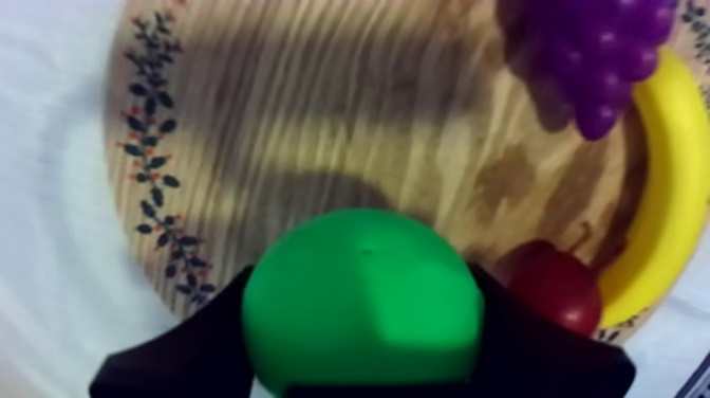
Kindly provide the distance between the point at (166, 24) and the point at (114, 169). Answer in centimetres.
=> ~6.8 cm
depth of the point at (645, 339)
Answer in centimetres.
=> ~23.0 cm
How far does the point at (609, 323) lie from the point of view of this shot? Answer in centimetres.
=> ~18.1 cm
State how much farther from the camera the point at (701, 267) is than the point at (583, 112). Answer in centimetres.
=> ~7.5 cm
